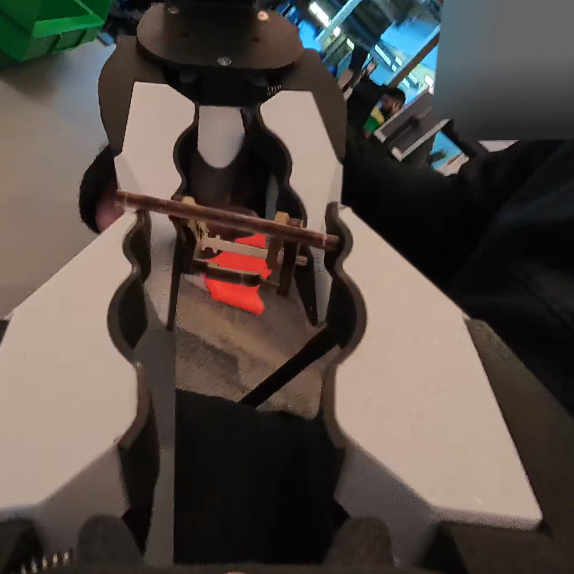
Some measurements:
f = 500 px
Would you say the spot at column 427, row 266 is behind the spot at column 332, row 133, depth-wise, from the camera's view?
=> yes
Nearer to camera: the spot at column 523, row 476, or the spot at column 494, row 159? Answer in a sentence.
=> It looks like the spot at column 523, row 476 is nearer.
From where this photo was taken, how far away is the spot at column 180, row 58? Tell me briefly.
=> 192 mm from the camera.
For this image, determine the depth of the spot at column 51, row 198. Tell me briefly.
=> Maybe 319 mm.
the depth at the spot at column 19, row 499? Tell me briefly.
=> 61 mm.
Work out how far the spot at column 494, row 159 is from the spot at column 427, row 266. Tell me briefly.
=> roughly 94 mm
